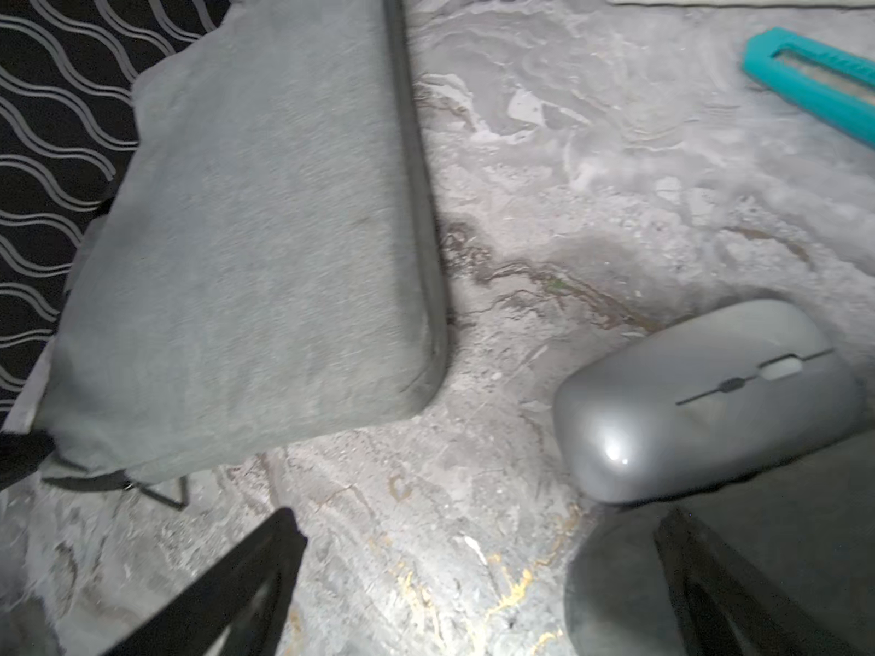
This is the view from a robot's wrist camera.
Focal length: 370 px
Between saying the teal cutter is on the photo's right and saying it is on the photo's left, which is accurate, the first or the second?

the first

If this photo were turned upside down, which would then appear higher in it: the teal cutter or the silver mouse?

the silver mouse

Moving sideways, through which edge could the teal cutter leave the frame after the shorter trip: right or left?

right

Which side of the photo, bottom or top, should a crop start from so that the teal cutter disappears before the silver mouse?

top

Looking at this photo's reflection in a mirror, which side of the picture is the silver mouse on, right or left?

left

